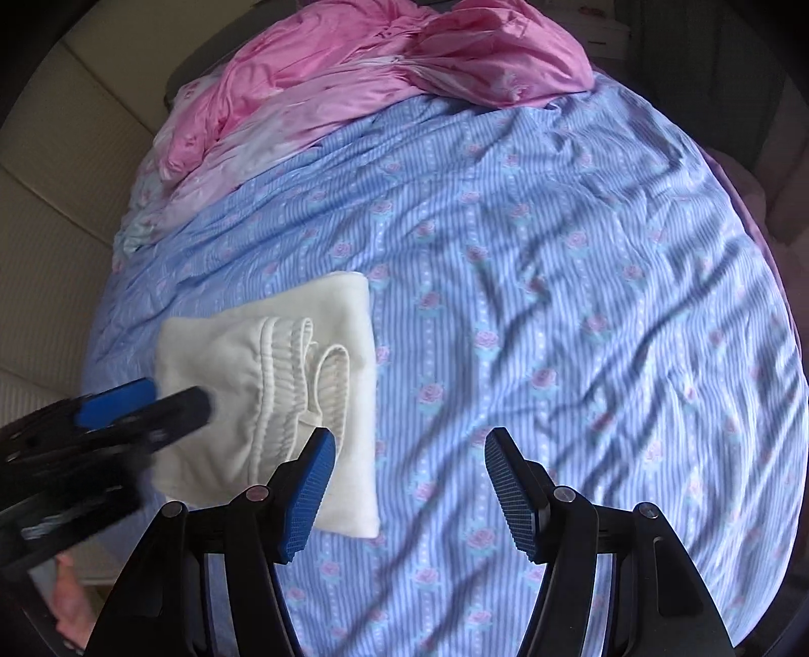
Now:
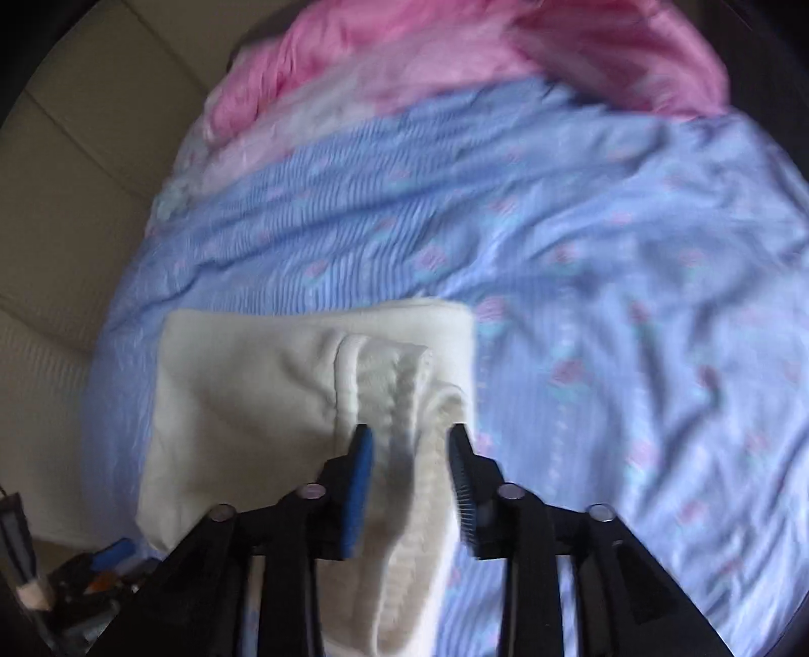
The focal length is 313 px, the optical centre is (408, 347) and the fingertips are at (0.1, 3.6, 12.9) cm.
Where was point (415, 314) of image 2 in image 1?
[328, 281]
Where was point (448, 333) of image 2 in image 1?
[349, 288]
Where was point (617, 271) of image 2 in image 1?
[462, 232]
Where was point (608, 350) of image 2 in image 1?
[455, 282]
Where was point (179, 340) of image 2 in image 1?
[172, 343]
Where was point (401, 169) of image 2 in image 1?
[319, 190]
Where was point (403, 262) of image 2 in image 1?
[325, 254]
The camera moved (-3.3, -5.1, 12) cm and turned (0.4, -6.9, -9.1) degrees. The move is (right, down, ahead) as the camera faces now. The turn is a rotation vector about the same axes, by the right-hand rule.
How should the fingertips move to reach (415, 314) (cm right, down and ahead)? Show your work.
Same point in image 1: (328, 281)
Lens distortion: too large to triangulate
Depth ≈ 17.8 cm
Right of the camera = (x - centre x) · depth / focal length = (415 - 408) · 17.8 / 313 = 0.4 cm
Down from the camera = (y - centre y) · depth / focal length = (314 - 347) · 17.8 / 313 = -1.9 cm
Offset = (right, down, depth) - fingertips = (0.4, -1.9, 17.8) - (0.1, 3.6, 12.9) = (0.3, -5.5, 4.9) cm
Between the fingers? no
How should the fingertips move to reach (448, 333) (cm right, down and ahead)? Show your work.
Same point in image 1: (349, 288)
Lens distortion: small
Without the rotation = (349, 288) rotated by (-0.4, 6.9, 9.1) degrees = (397, 286)
Shift in x = 397 - 448 = -51 px
Pixels from centre = 397 - 408 = -11 px
Depth = (focal length · move right - pixels from centre · move ahead) / shift = (313 · (-3.3) - (-11) · 12) / (-51) = (-1032.9 - (-132)) / (-51) = -900.9 / (-51) = 17.7 cm
Right of the camera = (x - centre x) · depth / focal length = (448 - 408) · 17.7 / 313 = 2.3 cm
Down from the camera = (y - centre y) · depth / focal length = (333 - 347) · 17.7 / 313 = -0.8 cm
Offset = (right, down, depth) - fingertips = (2.3, -0.8, 17.7) - (0.1, 3.6, 12.9) = (2.2, -4.4, 4.8) cm
Between the fingers? no
